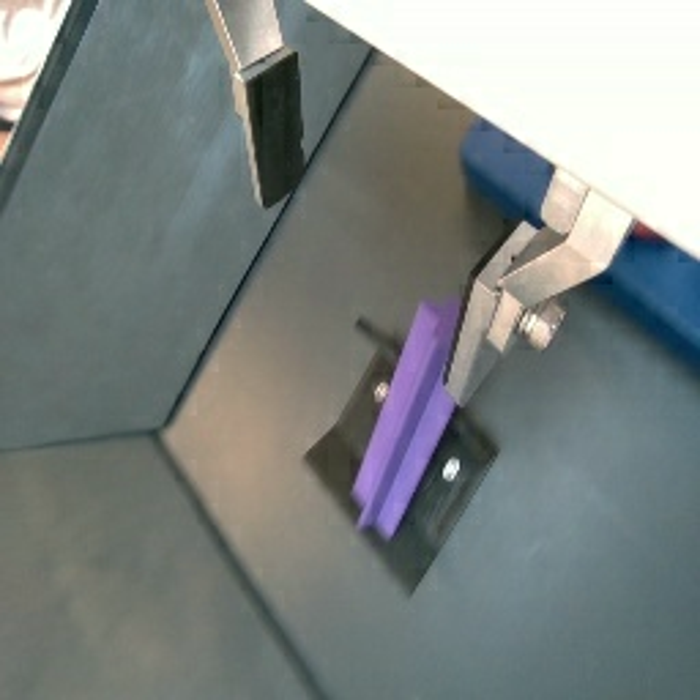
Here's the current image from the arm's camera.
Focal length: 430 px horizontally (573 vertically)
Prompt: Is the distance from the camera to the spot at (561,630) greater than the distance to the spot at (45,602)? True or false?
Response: false

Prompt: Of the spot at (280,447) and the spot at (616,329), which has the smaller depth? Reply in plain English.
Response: Of the spot at (280,447) and the spot at (616,329), the lower depth value goes to the spot at (616,329).

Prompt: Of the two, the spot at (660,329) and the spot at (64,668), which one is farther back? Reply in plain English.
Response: Between the spot at (660,329) and the spot at (64,668), the greater distance from the camera belongs to the spot at (64,668).

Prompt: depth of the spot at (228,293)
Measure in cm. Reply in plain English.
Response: The spot at (228,293) sits 44.5 centimeters from the camera.

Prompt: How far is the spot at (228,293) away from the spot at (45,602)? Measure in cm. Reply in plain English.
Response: Going straight from the spot at (228,293) to the spot at (45,602) covers 26.7 centimeters.

